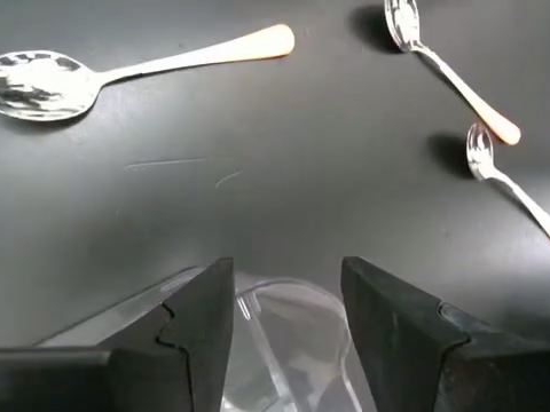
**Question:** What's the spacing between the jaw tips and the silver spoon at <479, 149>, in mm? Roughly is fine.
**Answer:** 233 mm

